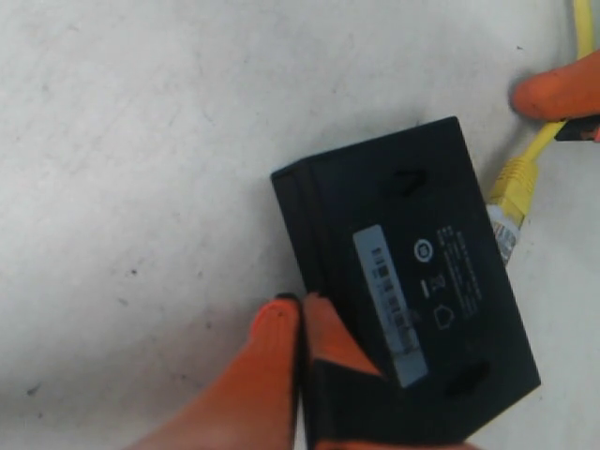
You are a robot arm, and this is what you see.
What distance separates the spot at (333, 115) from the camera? Approximately 141 mm.
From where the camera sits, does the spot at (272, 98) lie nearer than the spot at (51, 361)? No.
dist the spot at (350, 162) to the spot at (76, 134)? Approximately 65 mm.
